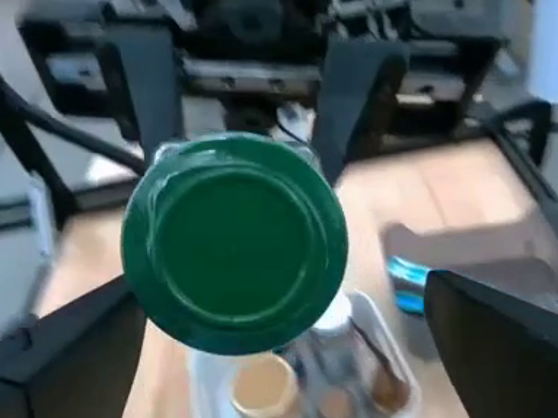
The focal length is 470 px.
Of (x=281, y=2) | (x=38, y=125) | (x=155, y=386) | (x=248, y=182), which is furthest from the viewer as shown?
(x=38, y=125)

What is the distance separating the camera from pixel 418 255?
623 mm

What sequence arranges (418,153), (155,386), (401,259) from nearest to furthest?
(155,386) → (401,259) → (418,153)

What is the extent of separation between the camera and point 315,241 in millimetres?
90

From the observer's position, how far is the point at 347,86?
7.27 inches

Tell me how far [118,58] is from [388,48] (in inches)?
4.03

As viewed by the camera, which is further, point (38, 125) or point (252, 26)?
point (38, 125)

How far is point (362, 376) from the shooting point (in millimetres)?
485

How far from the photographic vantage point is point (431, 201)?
699 millimetres

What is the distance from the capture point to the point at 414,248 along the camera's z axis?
0.633m

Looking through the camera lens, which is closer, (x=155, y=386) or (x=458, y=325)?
(x=458, y=325)

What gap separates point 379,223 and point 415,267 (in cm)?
10.1

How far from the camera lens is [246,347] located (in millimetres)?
91

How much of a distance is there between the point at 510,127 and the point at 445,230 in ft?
0.794

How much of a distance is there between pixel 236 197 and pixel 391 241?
0.585 m

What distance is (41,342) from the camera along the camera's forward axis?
66 mm

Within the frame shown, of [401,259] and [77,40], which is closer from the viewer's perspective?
[77,40]

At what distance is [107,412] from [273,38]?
0.150 m

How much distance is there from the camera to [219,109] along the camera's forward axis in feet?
0.690

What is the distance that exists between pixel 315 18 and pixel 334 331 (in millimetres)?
325

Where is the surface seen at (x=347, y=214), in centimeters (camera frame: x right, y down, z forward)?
(10.0, 0.9, 70.9)

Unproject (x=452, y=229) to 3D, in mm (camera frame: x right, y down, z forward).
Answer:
(231, 27, 652)

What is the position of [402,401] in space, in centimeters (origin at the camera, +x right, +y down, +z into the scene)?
(12.2, 19.1, 47.9)
